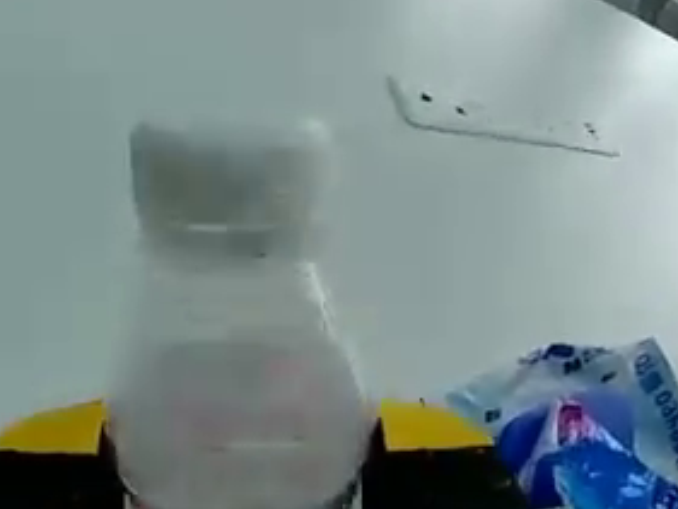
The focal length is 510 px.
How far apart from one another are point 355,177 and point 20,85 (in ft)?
0.77

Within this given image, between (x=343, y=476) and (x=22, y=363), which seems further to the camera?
(x=22, y=363)

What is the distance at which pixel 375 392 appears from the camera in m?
0.25

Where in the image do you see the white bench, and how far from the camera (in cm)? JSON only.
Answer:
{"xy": [59, 66], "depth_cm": 29.8}

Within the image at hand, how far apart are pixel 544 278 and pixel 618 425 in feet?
0.39

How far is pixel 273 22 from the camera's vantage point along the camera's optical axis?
419mm

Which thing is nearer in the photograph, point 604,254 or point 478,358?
point 478,358

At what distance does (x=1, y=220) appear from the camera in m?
0.22

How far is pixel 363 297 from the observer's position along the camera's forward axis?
27.8 centimetres

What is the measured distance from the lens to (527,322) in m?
0.31

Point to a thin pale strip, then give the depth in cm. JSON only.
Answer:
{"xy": [500, 116], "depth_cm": 44.9}

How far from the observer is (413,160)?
1.197 ft

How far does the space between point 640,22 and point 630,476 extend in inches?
51.80

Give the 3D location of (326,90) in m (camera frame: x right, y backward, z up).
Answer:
(-0.007, -0.379, 0.126)

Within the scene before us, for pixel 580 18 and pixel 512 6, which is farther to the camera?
pixel 580 18

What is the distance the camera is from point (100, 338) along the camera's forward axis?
0.21 metres

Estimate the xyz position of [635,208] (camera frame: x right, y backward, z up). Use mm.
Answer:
(302, -450, 34)

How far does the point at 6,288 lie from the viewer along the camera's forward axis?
20.4 cm

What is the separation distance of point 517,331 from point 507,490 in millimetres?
238

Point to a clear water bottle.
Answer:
[232,413]
